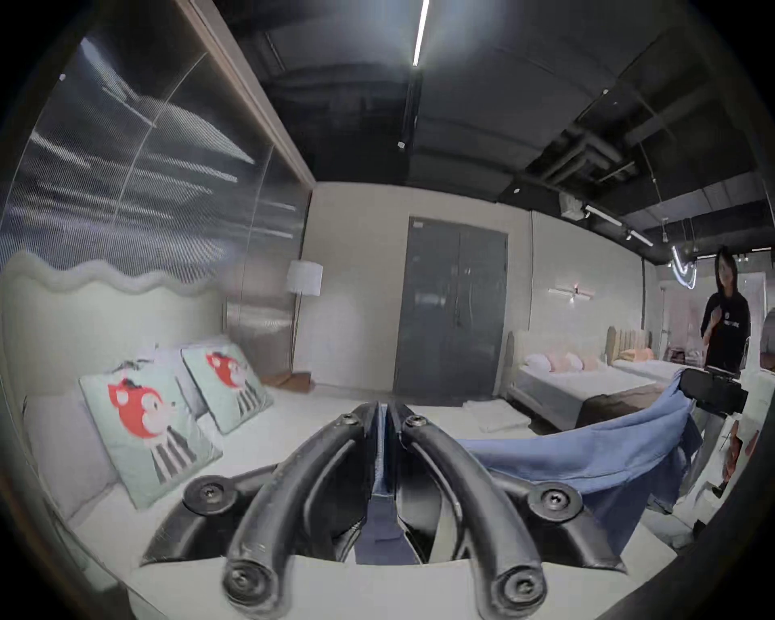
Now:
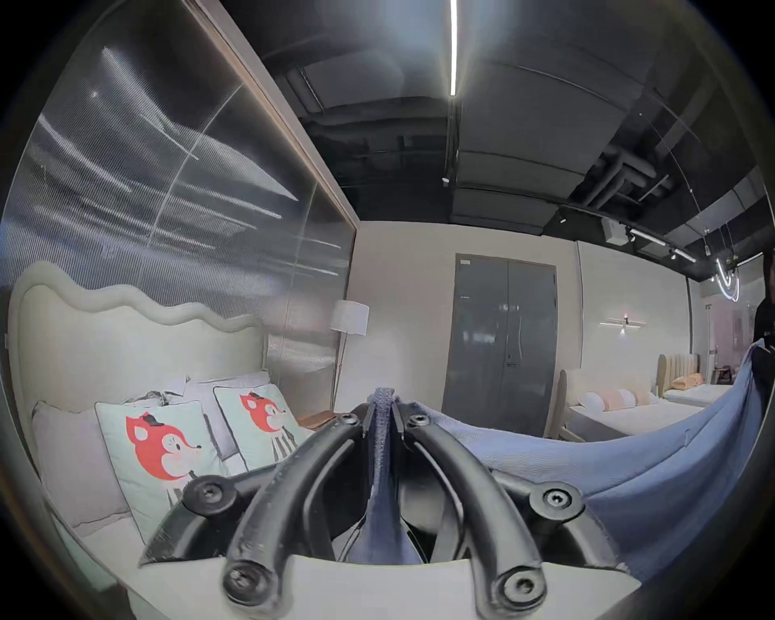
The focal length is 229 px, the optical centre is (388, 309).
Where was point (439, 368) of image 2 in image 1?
[392, 326]
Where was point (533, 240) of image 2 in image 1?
[487, 207]
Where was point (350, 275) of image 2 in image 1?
[305, 236]
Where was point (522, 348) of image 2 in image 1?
[471, 308]
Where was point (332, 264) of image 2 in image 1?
[287, 226]
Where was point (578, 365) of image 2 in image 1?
[526, 328]
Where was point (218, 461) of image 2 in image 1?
[191, 419]
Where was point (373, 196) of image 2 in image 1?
[330, 157]
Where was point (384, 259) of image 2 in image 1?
[339, 221]
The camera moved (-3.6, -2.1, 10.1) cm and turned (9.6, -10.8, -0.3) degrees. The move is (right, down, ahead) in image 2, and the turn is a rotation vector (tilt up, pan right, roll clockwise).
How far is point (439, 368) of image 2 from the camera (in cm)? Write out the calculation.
In image 1: (392, 326)
Lens distortion: small
Without the rotation = (392, 326) rotated by (-9.6, 10.8, 0.3) degrees = (436, 367)
Shift in x = 436 - 439 = -3 px, too small to triangulate
Depth by eye ≈ 264.6 cm
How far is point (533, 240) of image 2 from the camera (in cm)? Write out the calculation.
In image 1: (487, 207)
Lens distortion: too large to triangulate
Depth by eye ≈ 267.3 cm
